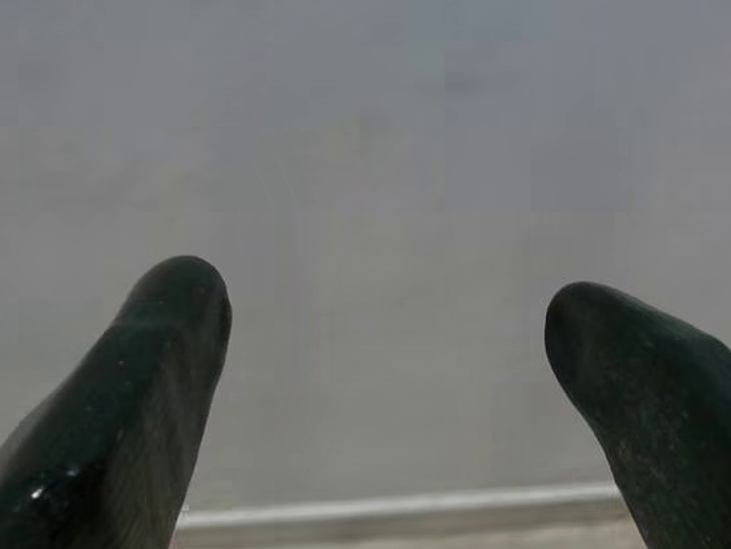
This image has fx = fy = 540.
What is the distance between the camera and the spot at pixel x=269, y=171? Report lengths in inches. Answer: Depth: 17.9in.
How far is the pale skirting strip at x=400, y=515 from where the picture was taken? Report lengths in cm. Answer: The camera is 80.4cm from the pale skirting strip at x=400, y=515.
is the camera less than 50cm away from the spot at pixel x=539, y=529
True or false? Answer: False
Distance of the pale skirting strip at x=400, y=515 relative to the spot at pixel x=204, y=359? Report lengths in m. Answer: Roughly 0.801m.
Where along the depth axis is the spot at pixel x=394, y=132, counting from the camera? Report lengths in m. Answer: I'd say 0.446m.
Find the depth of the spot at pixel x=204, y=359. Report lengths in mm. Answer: About 85mm.
